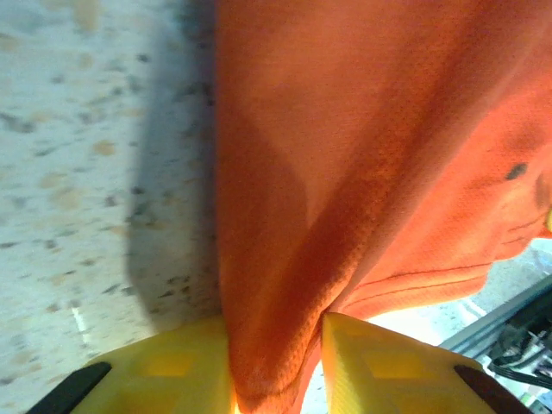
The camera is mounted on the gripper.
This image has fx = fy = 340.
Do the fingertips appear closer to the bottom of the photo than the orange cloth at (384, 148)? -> yes
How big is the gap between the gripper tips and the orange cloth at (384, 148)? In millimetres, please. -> 55 millimetres
